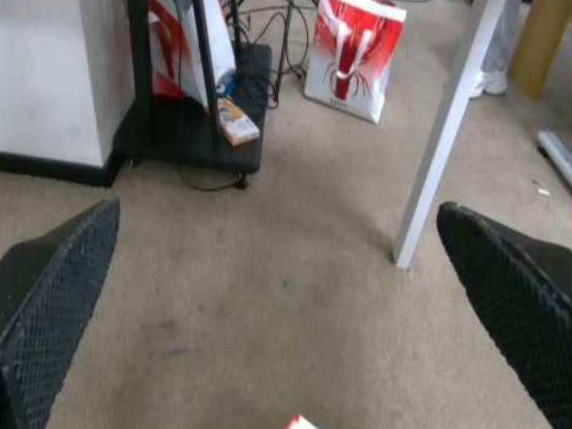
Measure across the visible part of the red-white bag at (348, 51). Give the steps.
Real size ≈ 26.4 cm
Edge pixels: (314, 43), (390, 62)
Size in the image = √((390 - 314)² + (62 - 43)²) = 78 px
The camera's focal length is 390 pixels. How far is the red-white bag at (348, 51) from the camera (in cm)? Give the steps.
Distance = focal length · real size / size in the image = 390 · 26.4 / 78 = 132.0 cm
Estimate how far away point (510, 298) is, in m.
0.089
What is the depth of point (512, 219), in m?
1.104
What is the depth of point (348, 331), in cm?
82.7
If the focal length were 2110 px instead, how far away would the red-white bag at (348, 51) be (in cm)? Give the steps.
Distance = focal length · real size / size in the image = 2110 · 26.4 / 78 = 714.2 cm
